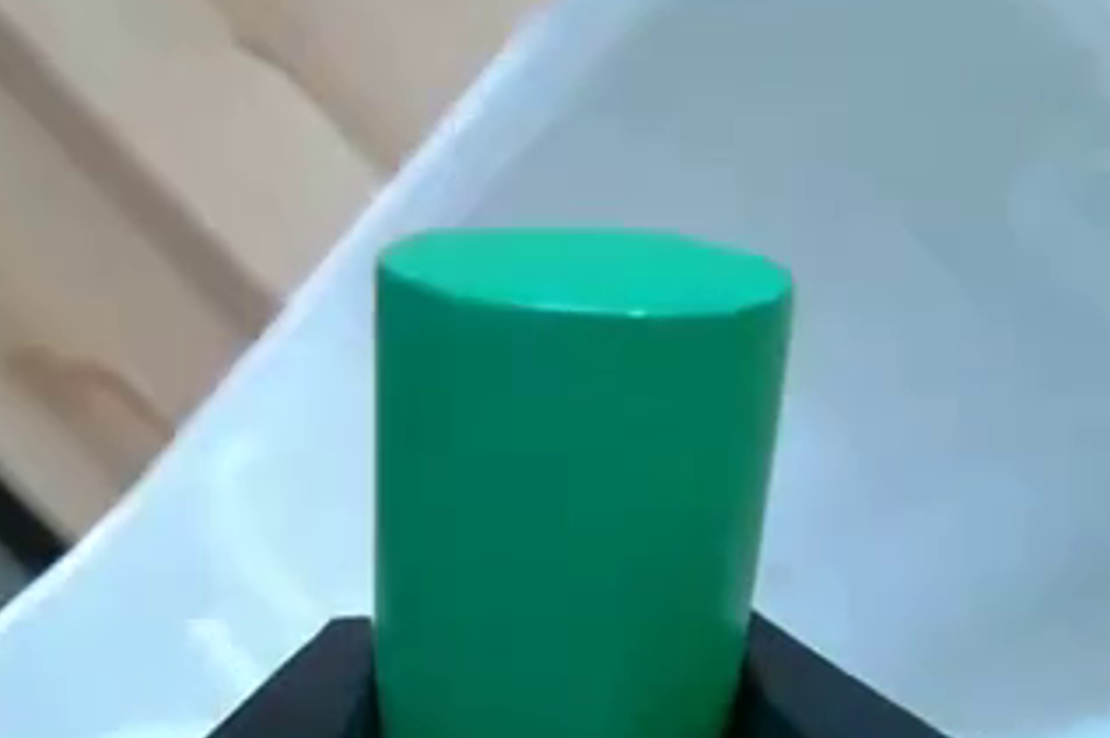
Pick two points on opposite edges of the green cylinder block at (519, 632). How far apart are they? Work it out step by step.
True size ≈ 2.7 cm
Opposite edges: (372, 631), (743, 635)
Size in pixels = √((743 − 372)² + (635 − 631)²) = 371 px
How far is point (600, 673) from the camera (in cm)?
7.8
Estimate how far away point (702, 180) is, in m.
0.183
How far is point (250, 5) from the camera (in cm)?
19.8
